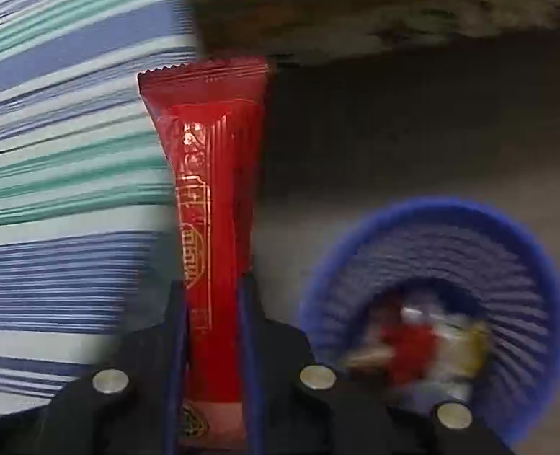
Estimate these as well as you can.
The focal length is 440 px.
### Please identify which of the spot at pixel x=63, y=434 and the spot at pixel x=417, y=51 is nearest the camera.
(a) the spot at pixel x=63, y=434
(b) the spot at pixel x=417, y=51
a

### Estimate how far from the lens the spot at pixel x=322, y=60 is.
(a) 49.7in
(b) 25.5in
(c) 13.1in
b

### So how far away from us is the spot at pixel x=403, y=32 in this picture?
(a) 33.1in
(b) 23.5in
b

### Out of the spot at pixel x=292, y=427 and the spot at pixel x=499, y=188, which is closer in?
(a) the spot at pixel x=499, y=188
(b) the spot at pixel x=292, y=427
b

